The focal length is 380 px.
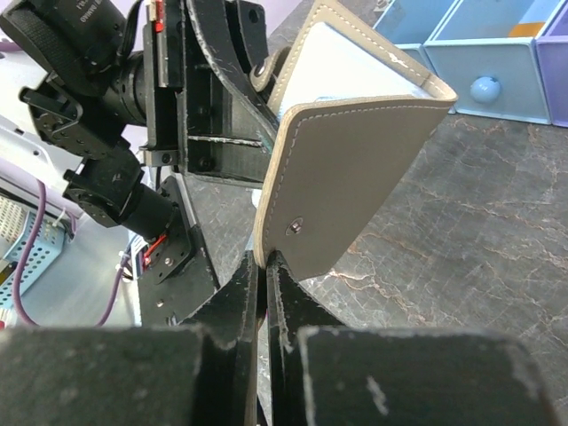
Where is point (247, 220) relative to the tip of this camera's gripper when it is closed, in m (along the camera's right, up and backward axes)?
(-0.034, 0.009, -0.288)

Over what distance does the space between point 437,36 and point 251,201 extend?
25.0 cm

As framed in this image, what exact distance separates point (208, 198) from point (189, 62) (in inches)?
12.55

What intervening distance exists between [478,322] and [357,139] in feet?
0.580

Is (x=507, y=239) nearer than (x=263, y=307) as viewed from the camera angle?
No

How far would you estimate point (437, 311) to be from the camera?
25.8cm

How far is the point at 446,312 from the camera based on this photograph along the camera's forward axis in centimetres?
25.4

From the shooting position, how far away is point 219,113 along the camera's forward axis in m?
0.216

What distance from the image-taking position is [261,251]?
0.415ft

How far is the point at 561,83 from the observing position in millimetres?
239

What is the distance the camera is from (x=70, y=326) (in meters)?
0.576

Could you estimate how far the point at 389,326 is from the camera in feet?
0.897

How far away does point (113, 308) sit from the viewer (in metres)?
0.518

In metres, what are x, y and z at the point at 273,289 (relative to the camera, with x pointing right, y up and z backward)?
(-0.003, -0.020, -0.102)

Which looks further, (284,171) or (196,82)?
(196,82)

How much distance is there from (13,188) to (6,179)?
20mm

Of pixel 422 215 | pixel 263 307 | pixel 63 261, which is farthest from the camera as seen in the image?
pixel 63 261

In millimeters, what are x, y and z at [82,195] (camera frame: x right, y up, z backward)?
(-232, 20, -430)

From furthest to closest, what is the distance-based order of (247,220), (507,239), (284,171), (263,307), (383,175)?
(247,220) → (507,239) → (383,175) → (284,171) → (263,307)

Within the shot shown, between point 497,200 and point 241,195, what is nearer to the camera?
point 497,200

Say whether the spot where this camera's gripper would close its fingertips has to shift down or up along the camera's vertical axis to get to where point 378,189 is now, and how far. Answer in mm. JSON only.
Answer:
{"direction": "up", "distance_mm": 26}

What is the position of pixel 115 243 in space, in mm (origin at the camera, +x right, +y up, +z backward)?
(-279, -51, -623)

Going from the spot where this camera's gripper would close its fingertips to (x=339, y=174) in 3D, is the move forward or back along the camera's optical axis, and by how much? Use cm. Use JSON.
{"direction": "back", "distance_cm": 2.0}

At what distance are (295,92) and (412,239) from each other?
168 millimetres

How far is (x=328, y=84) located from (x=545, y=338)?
18.4 centimetres

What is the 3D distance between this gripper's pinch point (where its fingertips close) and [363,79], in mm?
80

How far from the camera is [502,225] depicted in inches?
10.27
